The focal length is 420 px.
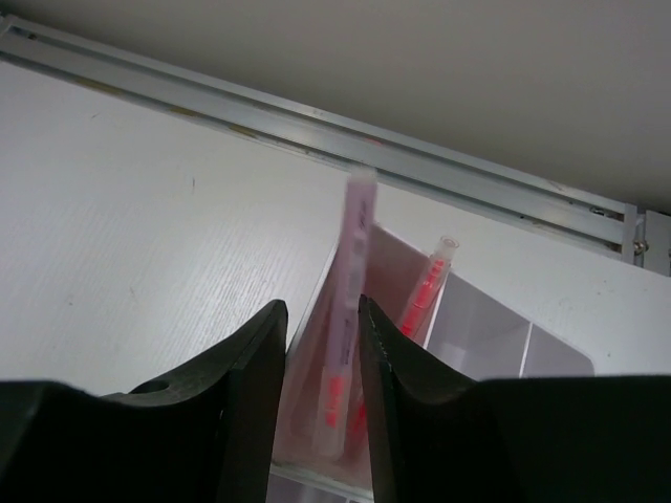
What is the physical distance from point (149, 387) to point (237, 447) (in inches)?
0.78

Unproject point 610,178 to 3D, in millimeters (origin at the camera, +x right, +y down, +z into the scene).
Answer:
(230, -64, 346)

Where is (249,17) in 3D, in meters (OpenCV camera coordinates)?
(-0.068, -0.181, 0.313)

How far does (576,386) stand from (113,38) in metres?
0.467

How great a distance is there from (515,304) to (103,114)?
353mm

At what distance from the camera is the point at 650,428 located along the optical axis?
0.032 meters

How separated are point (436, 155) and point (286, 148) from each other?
5.12 inches

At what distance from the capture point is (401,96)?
33.9cm

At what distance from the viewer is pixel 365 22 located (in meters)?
0.287

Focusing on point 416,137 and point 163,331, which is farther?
point 416,137

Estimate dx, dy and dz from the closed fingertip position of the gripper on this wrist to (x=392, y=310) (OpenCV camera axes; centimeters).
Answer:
(3.3, 0.9, 5.8)

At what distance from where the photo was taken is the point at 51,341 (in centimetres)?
26.9

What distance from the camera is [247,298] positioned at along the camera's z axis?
0.287 metres

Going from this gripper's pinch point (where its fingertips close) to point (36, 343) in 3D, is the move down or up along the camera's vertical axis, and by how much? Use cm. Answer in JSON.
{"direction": "down", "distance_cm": 3.9}

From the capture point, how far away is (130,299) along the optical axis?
282 millimetres

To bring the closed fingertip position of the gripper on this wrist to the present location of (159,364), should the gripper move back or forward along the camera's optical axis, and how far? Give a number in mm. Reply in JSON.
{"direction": "forward", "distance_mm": 119}

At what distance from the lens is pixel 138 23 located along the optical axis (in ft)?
1.168

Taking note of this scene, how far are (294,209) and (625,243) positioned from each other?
272 millimetres

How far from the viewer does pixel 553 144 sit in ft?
1.090

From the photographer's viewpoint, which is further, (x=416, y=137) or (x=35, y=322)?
(x=416, y=137)

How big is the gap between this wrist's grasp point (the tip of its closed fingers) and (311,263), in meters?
0.151

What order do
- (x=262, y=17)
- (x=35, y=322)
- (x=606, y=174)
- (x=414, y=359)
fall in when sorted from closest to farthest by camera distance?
(x=414, y=359) → (x=35, y=322) → (x=262, y=17) → (x=606, y=174)

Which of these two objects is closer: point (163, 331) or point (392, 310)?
point (392, 310)

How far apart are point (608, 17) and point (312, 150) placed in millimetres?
220

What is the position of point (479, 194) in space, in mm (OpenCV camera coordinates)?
(120, -51, 349)

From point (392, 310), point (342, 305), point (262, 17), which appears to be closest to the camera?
point (342, 305)

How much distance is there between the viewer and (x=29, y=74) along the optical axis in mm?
344
